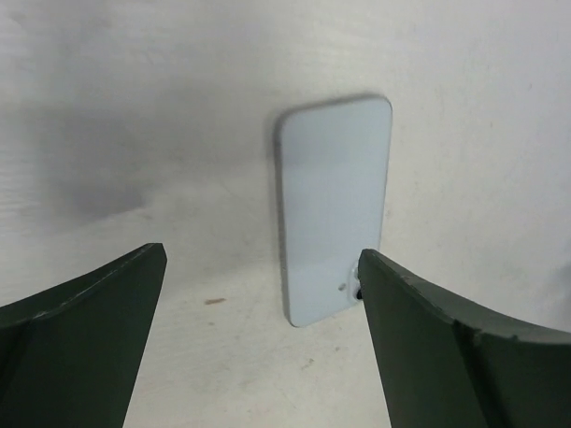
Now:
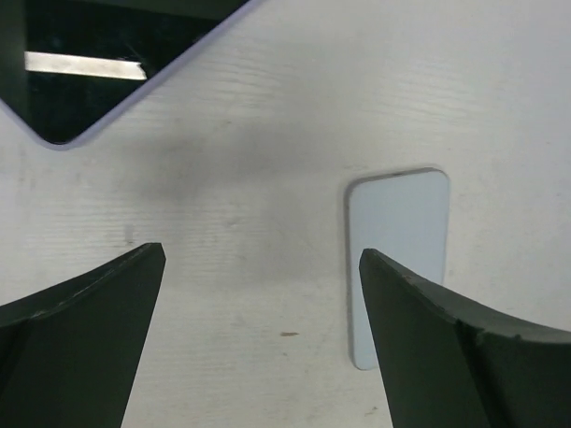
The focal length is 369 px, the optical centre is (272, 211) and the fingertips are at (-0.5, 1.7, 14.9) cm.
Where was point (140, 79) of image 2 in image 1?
out of view
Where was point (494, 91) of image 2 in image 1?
out of view
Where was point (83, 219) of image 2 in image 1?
out of view
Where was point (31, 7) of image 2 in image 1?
out of view
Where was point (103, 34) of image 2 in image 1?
out of view
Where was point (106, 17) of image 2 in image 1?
out of view
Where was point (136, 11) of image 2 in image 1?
out of view
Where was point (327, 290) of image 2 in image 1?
[257, 245]
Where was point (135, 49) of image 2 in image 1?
out of view
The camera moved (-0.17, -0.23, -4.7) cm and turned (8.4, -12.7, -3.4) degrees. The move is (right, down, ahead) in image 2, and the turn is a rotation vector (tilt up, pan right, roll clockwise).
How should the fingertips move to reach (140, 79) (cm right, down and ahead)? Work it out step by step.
In image 1: out of view, so can't triangulate
Depth by eye ≈ 17.3 cm
Right of the camera = (x − centre x) × depth / focal length = (140 − 272) × 17.3 / 369 = -6.2 cm
Down from the camera = (y − centre y) × depth / focal length = (79 − 211) × 17.3 / 369 = -6.2 cm
From the fingertips = (right, down, depth) − fingertips = (-6.2, -6.2, 17.3) − (-0.5, 1.7, 14.9) = (-5.7, -7.9, 2.4) cm
Between the fingers? no
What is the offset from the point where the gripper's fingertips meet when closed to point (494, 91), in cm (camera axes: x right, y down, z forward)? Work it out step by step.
In image 1: out of view, so can't triangulate
Depth by eye ≈ 22.7 cm
Right of the camera ≈ 13.9 cm
Down from the camera ≈ -7.5 cm
From the fingertips = (right, down, depth) − fingertips = (13.9, -7.5, 22.7) − (-0.5, 1.7, 14.9) = (14.4, -9.2, 7.8) cm
Between the fingers? no
